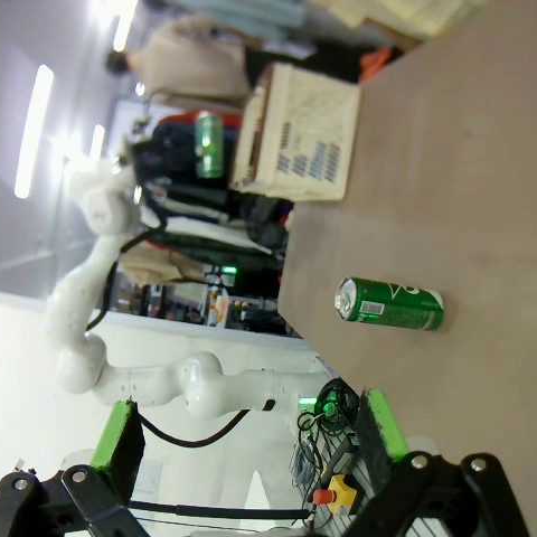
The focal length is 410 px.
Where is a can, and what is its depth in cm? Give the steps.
Pixel: (363, 301)
Opposite edges: (386, 324), (391, 283)
Size in the image = √((391 - 386)² + (324 - 283)²) = 41 px
True size ≈ 4.7 cm
Distance = focal length × true size / size in the image = 410 × 4.7 / 41 = 47.0 cm
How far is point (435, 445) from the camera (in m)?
0.411
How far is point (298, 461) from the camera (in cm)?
106.2
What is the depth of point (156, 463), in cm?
173.2
